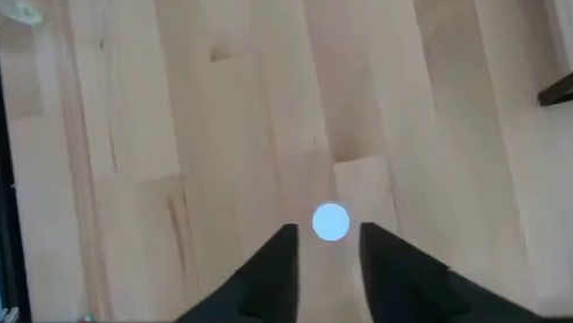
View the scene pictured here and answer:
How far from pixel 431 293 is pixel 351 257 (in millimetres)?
263

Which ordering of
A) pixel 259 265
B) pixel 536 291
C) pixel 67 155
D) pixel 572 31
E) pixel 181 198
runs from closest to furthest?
pixel 259 265
pixel 572 31
pixel 536 291
pixel 181 198
pixel 67 155

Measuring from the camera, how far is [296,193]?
331 mm

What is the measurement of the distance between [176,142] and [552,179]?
327 mm

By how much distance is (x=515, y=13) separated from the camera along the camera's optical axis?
0.303m

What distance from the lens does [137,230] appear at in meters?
0.361

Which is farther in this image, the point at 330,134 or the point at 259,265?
the point at 330,134

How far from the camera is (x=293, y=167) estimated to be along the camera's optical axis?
33.3cm

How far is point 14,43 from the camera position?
40.8cm

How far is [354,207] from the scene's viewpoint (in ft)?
1.048

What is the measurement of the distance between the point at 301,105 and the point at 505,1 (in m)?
0.190

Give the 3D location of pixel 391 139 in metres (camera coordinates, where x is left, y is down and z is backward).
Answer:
(-0.090, -0.019, -0.317)

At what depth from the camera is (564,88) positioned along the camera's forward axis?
0.858ft

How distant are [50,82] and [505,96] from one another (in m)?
0.438

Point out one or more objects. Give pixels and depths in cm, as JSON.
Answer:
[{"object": "white-capped bottle", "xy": [331, 220], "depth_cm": 26.0}]

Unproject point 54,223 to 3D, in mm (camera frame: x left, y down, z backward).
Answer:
(237, 63, -382)

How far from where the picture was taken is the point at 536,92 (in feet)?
0.968

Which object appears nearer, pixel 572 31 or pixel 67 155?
pixel 572 31
